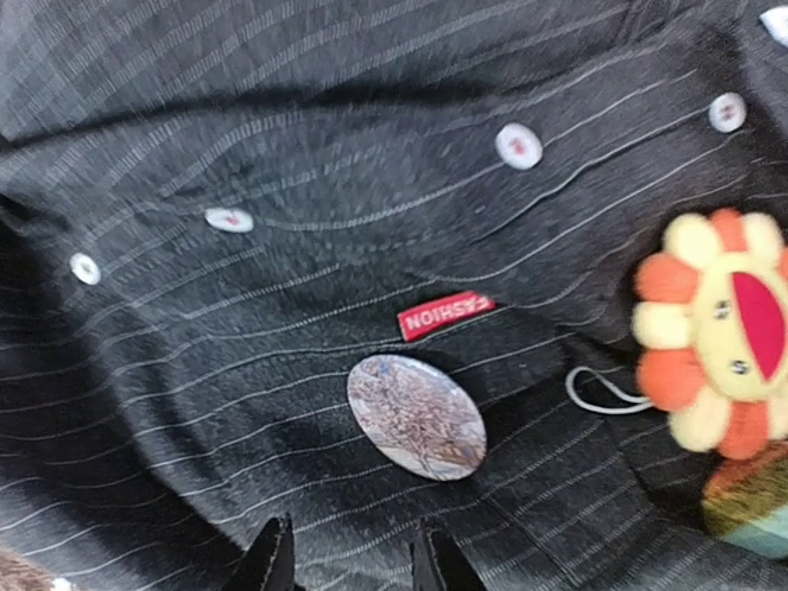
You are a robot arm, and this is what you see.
How broad is the round marbled badge, in meters?
The span of the round marbled badge from edge to edge is 0.047 meters.
Is it the round marbled badge or the brooch that's farther from the camera?
Between the round marbled badge and the brooch, the greater distance from the camera belongs to the round marbled badge.
Camera-to-small red label range, in meters?
The small red label appears at a camera distance of 0.117 meters.
